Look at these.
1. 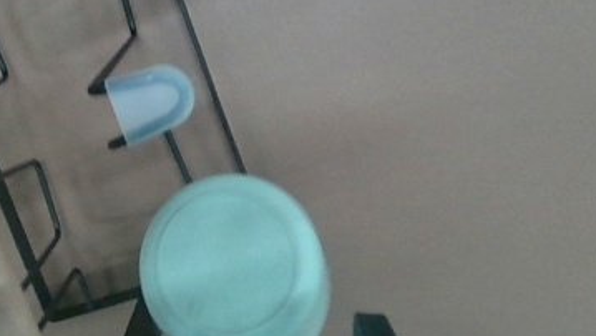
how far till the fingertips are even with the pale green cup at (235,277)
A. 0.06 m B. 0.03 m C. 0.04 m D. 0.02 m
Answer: A
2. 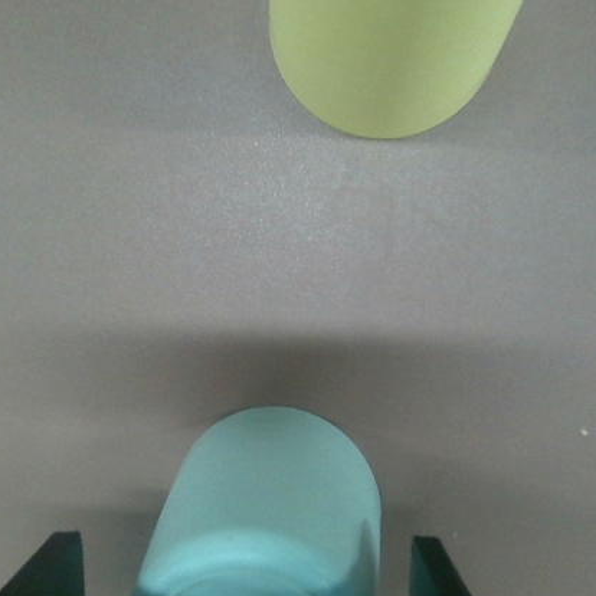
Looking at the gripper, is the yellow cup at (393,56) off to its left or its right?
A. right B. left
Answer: A
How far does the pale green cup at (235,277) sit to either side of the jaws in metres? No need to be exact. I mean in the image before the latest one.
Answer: 0.02 m to the right
